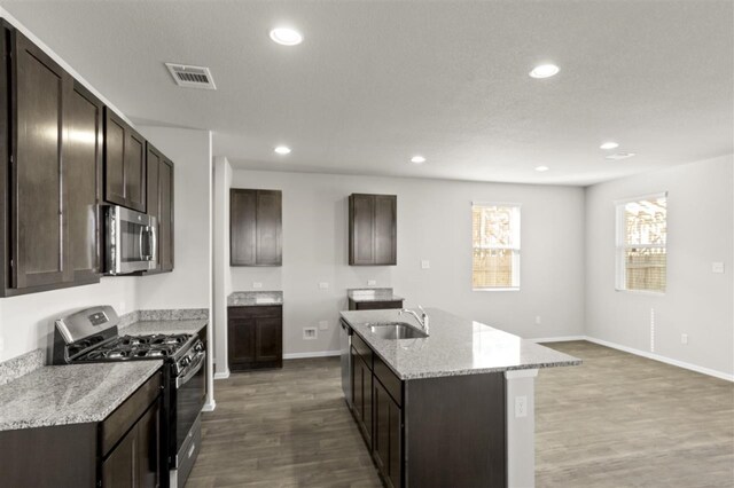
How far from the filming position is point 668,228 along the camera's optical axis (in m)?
5.28

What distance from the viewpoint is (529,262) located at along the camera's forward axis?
21.6 feet

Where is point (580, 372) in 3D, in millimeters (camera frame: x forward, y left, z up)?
(4828, -2695, -1626)

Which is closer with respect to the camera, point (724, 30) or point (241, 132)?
point (724, 30)

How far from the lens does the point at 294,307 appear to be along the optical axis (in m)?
5.59

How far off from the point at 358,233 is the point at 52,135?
4.00 m

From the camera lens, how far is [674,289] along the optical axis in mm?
5172

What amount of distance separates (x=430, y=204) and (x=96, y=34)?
482 centimetres

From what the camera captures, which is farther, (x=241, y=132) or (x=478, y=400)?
(x=241, y=132)

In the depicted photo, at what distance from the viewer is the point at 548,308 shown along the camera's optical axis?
6.64m

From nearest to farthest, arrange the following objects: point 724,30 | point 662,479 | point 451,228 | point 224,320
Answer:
1. point 724,30
2. point 662,479
3. point 224,320
4. point 451,228

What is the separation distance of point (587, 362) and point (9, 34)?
634 cm

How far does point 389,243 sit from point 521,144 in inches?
88.2

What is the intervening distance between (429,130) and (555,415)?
2.94 meters

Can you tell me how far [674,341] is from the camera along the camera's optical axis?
5160 mm

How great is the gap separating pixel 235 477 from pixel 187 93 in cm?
275

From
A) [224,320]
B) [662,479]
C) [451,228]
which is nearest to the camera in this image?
[662,479]

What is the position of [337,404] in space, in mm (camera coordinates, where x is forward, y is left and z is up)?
(3820, 292, -1606)

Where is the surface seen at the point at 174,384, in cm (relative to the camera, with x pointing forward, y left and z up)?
(233, 117, -85)

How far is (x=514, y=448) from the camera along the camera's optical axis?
219 cm

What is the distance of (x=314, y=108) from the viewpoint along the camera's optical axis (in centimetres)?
313

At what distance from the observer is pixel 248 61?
234 cm

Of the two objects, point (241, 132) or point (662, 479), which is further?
point (241, 132)
